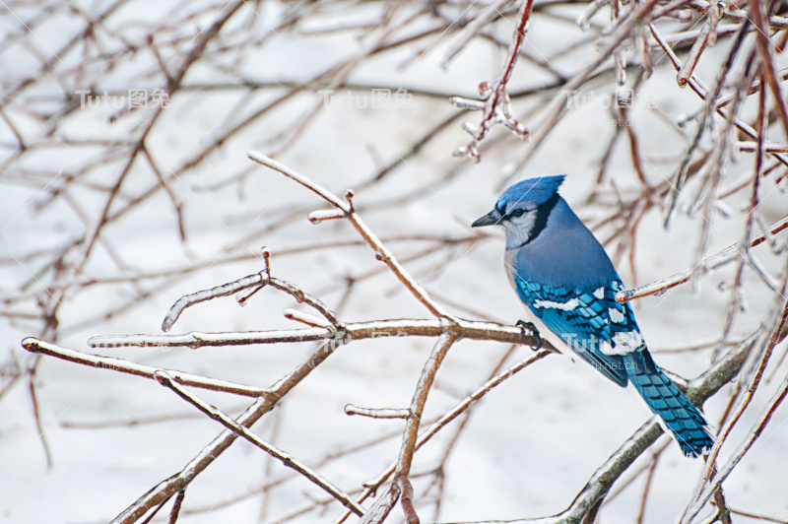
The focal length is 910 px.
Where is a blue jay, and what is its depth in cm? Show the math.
Position in the image: (584, 299)
Endpoints: (505, 191), (696, 455)
Apparent size = √((696 - 505)² + (455 - 191)²) = 326 px
Physical size ≈ 24.5 cm
Distance = focal length · physical size / apparent size = 910 · 24.5 / 326 = 68.4 cm
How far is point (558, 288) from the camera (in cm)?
72.0
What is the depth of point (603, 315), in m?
0.69
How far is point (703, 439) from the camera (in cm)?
61.3
